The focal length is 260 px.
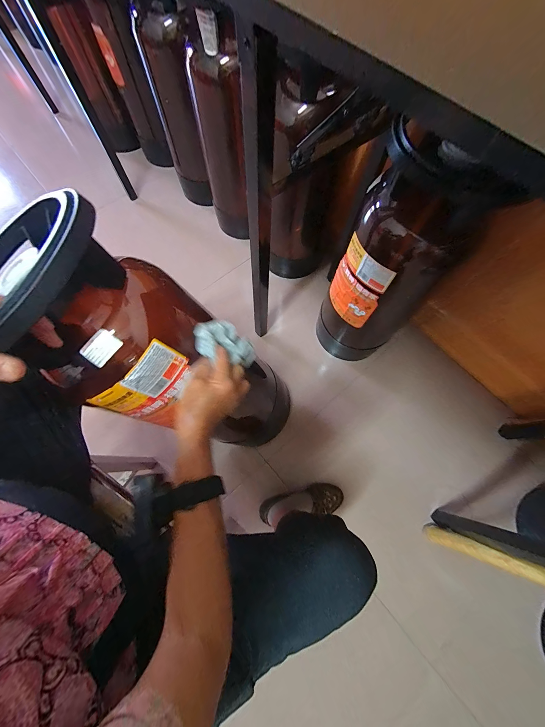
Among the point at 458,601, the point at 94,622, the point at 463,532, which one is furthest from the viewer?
the point at 458,601

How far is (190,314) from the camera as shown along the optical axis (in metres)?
0.430

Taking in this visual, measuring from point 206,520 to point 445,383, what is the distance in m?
0.901

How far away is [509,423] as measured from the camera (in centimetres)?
77.6

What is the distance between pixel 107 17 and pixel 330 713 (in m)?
1.968

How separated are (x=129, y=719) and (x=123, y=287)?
37.6 cm

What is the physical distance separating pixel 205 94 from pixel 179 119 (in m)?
0.296

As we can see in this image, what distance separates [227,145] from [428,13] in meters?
0.586

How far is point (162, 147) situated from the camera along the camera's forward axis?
109.0cm

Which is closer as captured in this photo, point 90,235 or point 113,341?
point 90,235

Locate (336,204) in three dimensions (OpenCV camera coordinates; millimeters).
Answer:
(198, -490, 812)

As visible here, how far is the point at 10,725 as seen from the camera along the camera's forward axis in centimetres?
14.7

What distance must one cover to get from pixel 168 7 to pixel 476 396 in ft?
4.418

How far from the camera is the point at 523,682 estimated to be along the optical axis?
620 millimetres

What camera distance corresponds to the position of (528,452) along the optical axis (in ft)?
2.506

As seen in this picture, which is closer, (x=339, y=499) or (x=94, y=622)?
(x=94, y=622)

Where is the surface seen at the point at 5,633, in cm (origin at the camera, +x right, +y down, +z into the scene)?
(-17.9, 18.1, 17.7)

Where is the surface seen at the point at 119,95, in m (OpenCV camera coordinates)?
(-0.559, -0.978, 0.962)

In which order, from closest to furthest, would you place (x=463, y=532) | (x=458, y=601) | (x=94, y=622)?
1. (x=94, y=622)
2. (x=463, y=532)
3. (x=458, y=601)

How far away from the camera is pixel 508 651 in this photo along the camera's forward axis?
667 mm

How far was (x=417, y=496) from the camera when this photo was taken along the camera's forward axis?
30.06 inches

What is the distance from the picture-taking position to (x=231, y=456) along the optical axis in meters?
0.788

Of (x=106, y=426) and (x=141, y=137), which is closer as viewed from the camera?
(x=106, y=426)
